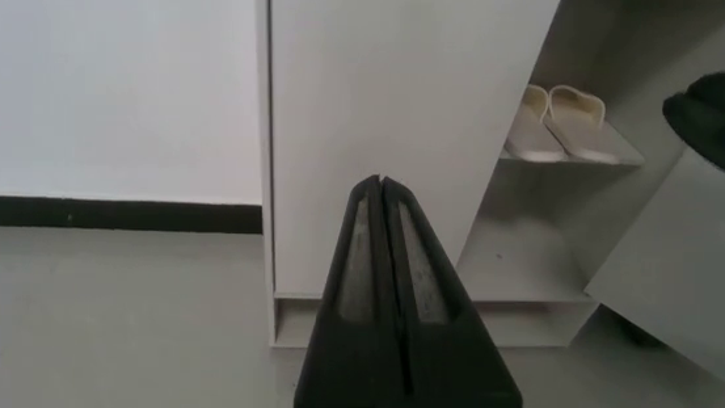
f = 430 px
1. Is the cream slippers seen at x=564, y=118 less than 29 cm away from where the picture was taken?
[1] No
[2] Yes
[1] No
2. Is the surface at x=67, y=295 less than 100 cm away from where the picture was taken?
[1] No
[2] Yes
[2] Yes
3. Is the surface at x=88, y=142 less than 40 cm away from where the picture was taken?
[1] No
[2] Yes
[1] No
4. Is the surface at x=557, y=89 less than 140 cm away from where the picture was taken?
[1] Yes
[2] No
[1] Yes
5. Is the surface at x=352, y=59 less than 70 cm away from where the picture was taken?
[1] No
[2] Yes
[2] Yes
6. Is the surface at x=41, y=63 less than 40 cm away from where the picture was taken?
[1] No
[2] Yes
[1] No
